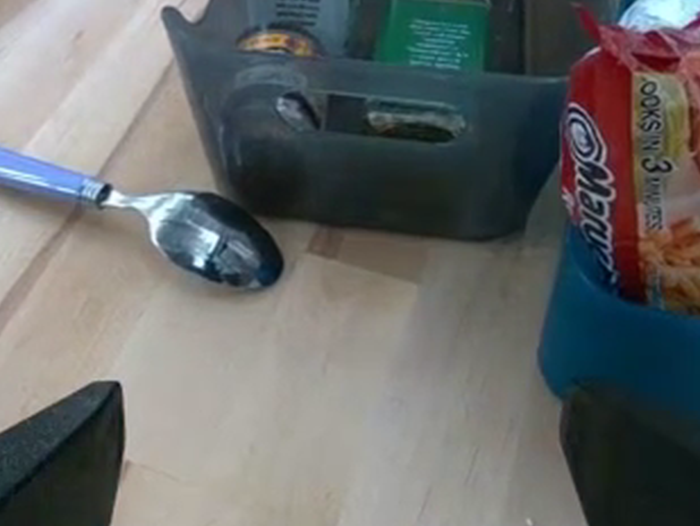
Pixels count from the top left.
**The spot at pixel (406,465) closer than the spot at pixel (89,463)?**
no

**Order the spot at pixel (386,474) and the spot at pixel (458,7) by distance to the camera: which is closest?**
spot at pixel (386,474)

**Work out how far the spot at pixel (171,159) is from the camera's viewpoint. In m, please. No need to be exact.**
0.30

